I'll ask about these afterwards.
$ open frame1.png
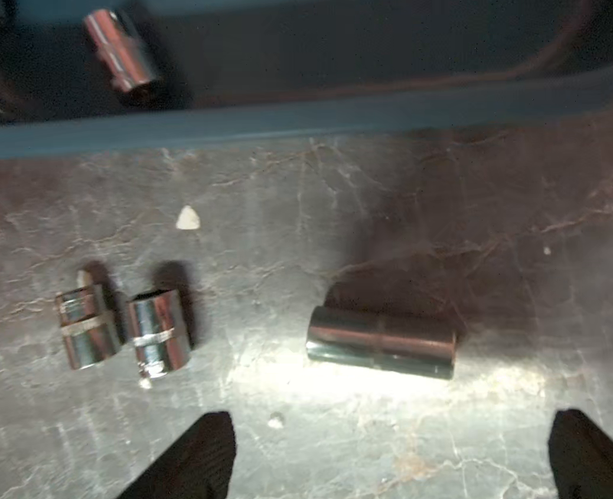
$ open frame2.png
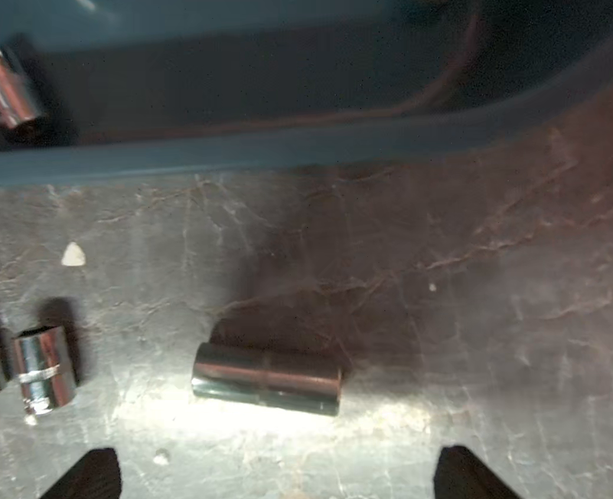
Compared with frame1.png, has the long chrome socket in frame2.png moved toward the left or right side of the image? Left.
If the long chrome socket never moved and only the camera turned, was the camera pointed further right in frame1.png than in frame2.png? No.
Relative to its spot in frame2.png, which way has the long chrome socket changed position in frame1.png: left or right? Right.
